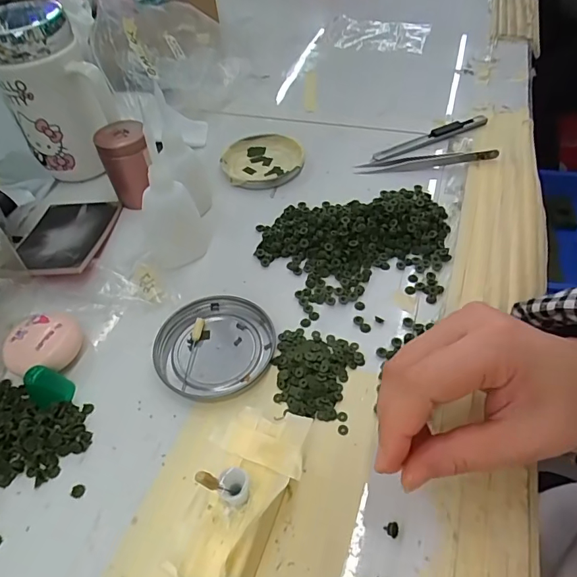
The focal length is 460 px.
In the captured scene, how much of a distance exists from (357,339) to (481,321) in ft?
0.360

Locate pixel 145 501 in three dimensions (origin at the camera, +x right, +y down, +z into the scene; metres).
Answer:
(-0.078, 0.116, 0.247)

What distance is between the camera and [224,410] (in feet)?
0.916

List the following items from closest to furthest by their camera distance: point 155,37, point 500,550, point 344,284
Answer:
point 500,550
point 344,284
point 155,37

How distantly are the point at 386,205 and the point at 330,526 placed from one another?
24.0 centimetres

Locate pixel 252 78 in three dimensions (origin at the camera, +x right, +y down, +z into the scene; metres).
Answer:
(-0.045, -0.264, 0.575)

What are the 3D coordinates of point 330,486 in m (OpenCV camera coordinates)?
(0.023, 0.107, 0.246)

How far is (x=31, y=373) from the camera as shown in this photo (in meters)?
0.274

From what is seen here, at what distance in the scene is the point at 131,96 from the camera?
0.458m

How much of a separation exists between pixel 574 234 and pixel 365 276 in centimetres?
88.4

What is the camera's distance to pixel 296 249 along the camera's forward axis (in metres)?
0.360

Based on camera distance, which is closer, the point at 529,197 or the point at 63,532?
the point at 63,532

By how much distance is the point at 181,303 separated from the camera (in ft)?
1.078

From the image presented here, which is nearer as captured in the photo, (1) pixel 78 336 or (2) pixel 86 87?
(1) pixel 78 336

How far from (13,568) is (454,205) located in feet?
1.270

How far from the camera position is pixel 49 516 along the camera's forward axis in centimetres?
24.5

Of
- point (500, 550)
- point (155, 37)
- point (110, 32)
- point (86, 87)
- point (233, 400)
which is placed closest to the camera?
point (500, 550)

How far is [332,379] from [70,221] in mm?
274

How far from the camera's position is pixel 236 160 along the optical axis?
17.99 inches

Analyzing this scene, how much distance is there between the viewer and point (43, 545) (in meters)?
0.237

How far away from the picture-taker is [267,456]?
0.738 feet

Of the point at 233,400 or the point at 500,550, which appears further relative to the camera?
the point at 233,400

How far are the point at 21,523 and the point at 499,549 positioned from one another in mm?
248
